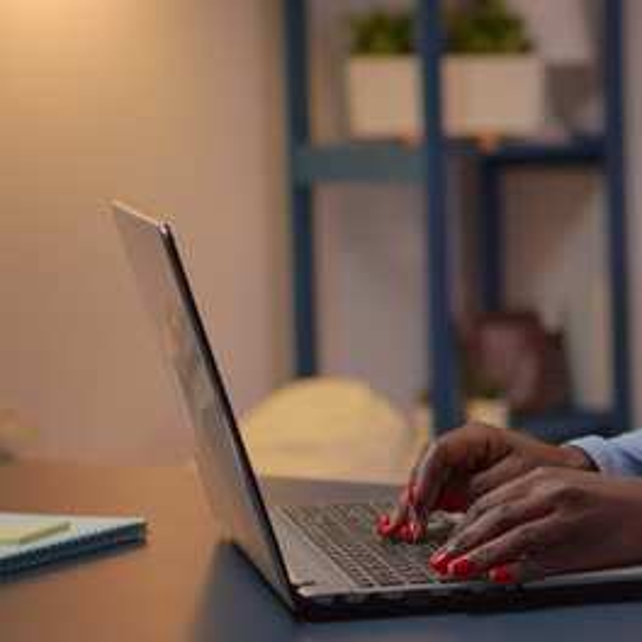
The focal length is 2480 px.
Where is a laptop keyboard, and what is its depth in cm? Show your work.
Location: (368, 545)
Endpoints: (280, 507), (438, 579)
Apparent size = sqrt((438 - 280)**2 + (579 - 507)**2) = 174 px
Real size ~ 15.6 cm
Distance = focal length * real size / apparent size = 2480 * 15.6 / 174 = 222.3 cm
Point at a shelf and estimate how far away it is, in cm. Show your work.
Location: (412, 159)
Endpoints: (295, 166), (604, 151)
Apparent size = sqrt((604 - 295)**2 + (166 - 151)**2) = 309 px
Real size ~ 53.4 cm
Distance = focal length * real size / apparent size = 2480 * 53.4 / 309 = 428.6 cm
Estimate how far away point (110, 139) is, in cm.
390.0
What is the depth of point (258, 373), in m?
4.302
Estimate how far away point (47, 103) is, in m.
3.757
